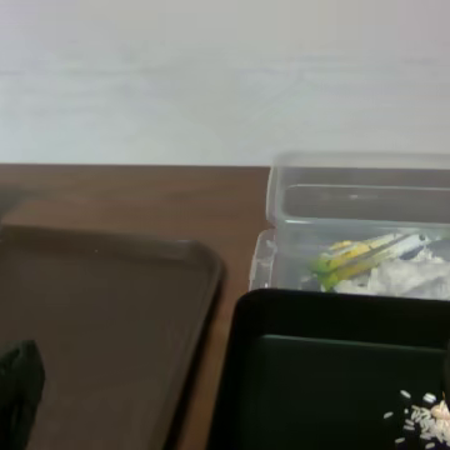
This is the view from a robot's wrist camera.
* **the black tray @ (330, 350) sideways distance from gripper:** 7.3cm right
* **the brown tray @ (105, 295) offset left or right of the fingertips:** 11.8cm left
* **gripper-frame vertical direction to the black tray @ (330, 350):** down
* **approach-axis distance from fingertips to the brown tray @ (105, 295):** 23.5cm
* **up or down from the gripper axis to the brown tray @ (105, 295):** down
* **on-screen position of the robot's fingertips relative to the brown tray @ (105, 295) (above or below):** below
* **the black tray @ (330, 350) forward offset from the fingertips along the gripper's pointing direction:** 16.9cm
